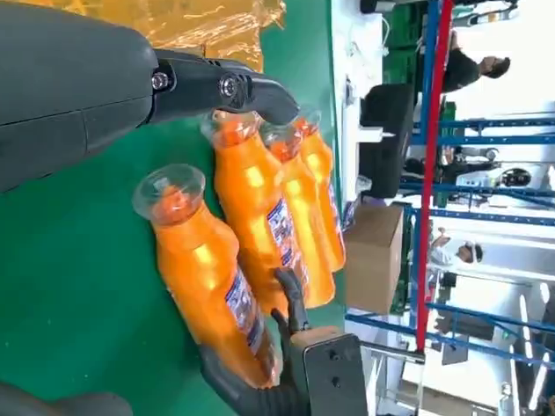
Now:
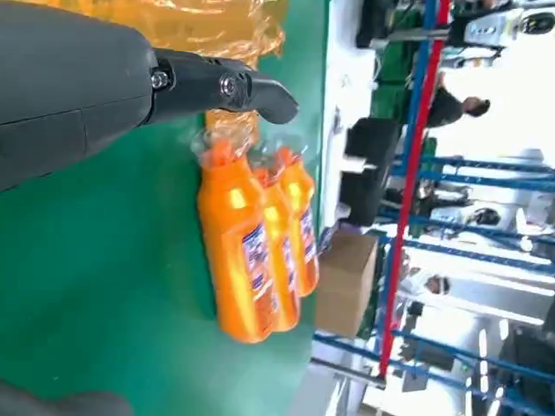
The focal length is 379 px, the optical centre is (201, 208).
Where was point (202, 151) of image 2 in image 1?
[213, 132]
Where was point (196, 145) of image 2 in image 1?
[206, 127]
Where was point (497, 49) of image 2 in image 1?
[511, 1]
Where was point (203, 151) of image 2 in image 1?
[214, 132]
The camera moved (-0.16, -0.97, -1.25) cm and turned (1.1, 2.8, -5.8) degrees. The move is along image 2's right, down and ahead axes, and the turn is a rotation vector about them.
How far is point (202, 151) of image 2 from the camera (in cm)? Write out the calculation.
Match in image 1: (213, 132)
Lens distortion: small
Corrected for the turn = (213, 132) rotated by (-1.1, -2.8, 5.8) degrees = (202, 140)
Parallax in y = 140 − 151 = -11 px
Pixels from centre = 140 − 208 = -68 px
Depth = (focal length × move down − pixels from centre × move ahead) ÷ parallax = (379 × (-0.97) − (-68) × (-1.25)) ÷ (-11) = (-367.63 − 85) ÷ (-11) = -452.63 ÷ (-11) = 41.1 cm
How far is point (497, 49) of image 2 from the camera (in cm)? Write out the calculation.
Match in image 1: (511, 1)
Lens distortion: small
Corrected for the turn = (511, 1) rotated by (-1.1, -2.8, 5.8) degrees = (496, 48)
Parallax in x = 496 − 497 = -1 px, too small to triangulate
Estimated depth ≈ 312.6 cm
